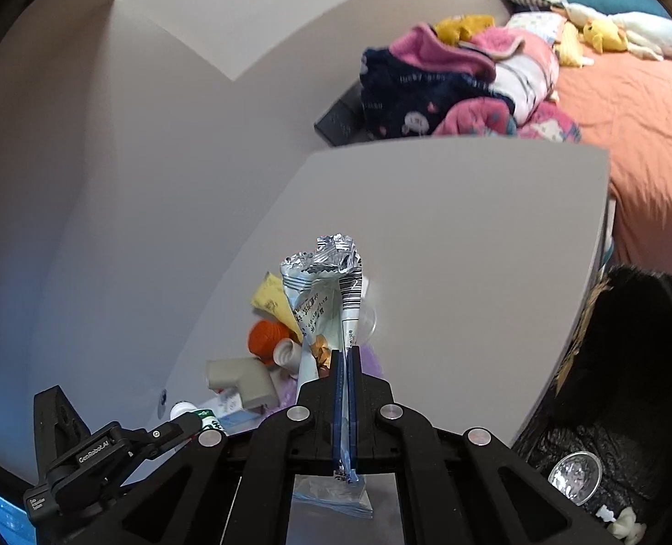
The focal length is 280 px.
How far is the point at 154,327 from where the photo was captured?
0.444m

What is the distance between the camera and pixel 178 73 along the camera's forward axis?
0.338 m

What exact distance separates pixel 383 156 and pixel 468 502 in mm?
361

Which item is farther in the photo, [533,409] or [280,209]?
[280,209]

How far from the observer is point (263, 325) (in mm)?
261

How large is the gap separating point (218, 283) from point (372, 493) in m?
0.450

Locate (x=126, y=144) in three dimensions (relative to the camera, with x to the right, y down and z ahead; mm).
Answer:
(-347, -216, 332)

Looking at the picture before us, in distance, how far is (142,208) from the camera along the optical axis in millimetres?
383

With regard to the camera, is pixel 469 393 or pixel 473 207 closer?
pixel 469 393

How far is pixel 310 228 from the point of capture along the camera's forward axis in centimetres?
36.4

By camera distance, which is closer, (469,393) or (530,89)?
(469,393)

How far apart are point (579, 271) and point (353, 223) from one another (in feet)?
0.745

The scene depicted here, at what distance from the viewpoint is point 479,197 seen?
205 mm

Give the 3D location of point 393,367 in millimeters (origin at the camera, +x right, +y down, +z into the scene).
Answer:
(40, 65, 184)

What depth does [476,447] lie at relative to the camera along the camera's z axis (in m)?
0.056

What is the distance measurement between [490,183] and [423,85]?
0.944 ft

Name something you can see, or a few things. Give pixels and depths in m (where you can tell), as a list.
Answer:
- black bag (620, 382)
- table (460, 254): 0.194 m
- grey pipe elbow (244, 382): 0.230 m
- orange sheet (643, 162)
- foil cup (574, 476)
- crumpled silver foil wrapper (327, 290)

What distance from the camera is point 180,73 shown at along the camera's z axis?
0.340 m
